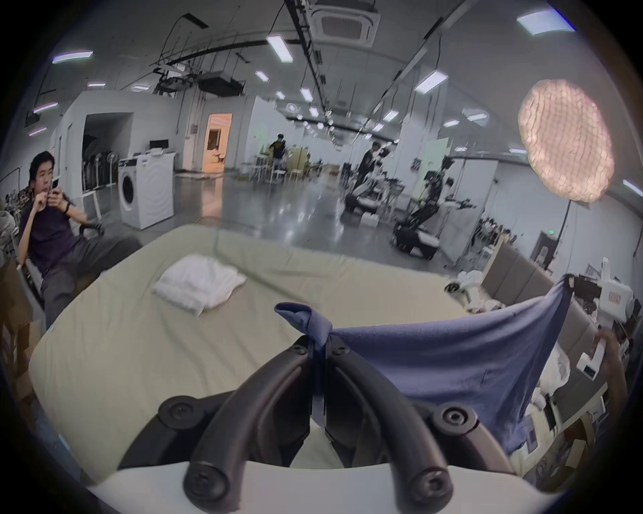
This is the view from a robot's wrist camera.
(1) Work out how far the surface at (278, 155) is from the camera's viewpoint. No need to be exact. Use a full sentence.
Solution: The camera is separated from the surface at (278, 155) by 5.5 m.
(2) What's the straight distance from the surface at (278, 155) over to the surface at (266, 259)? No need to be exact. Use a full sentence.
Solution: The actual distance between the surface at (278, 155) and the surface at (266, 259) is close to 5.9 m.
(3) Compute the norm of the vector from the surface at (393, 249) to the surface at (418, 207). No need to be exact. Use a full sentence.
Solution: In the real scene, the surface at (393, 249) and the surface at (418, 207) are separated by 0.7 m, point to point.
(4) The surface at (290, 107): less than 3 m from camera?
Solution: nope
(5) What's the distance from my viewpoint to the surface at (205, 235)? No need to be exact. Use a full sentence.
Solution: The distance between the lens and the surface at (205, 235) is 0.8 m.
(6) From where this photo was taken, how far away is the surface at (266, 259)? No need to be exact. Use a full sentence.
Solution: The surface at (266, 259) sits 0.8 m from the camera.
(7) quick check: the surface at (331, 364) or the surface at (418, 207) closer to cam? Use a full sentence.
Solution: Between the surface at (331, 364) and the surface at (418, 207), the lens is nearest to the surface at (331, 364).
